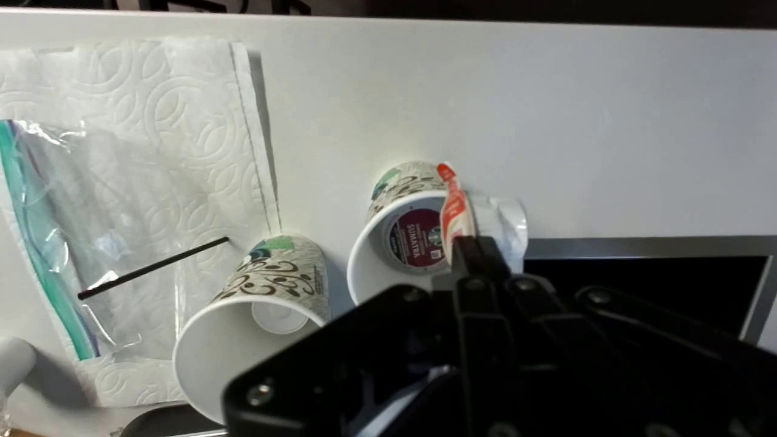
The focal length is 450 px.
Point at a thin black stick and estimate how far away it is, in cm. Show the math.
Location: (125, 278)
Opposite edges: (78, 297), (228, 238)
Size in the image = sqrt((228 - 78)**2 + (297 - 238)**2) = 161 px
Physical size ~ 12.0 cm
Distance = focal length * physical size / size in the image = 450 * 12.0 / 161 = 33.5 cm
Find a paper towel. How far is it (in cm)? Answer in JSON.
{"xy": [160, 91], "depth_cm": 28.7}
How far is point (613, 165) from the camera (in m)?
0.33
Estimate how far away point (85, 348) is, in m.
0.33
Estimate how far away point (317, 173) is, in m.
0.32
